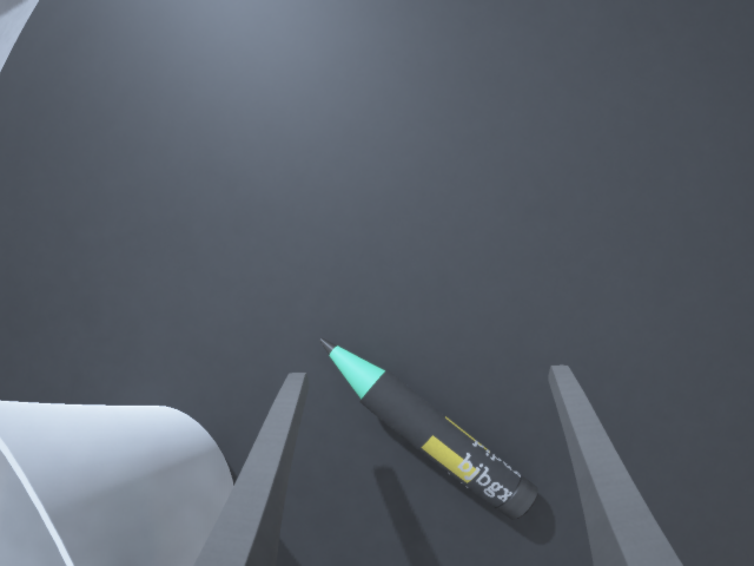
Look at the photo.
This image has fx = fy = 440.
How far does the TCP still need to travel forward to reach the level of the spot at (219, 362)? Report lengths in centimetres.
2.4
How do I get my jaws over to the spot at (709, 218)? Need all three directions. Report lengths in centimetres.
right: 11.2, up: 3.4, forward: 4.4
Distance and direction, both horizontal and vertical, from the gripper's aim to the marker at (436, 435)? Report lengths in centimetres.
right: 0.2, down: 2.1
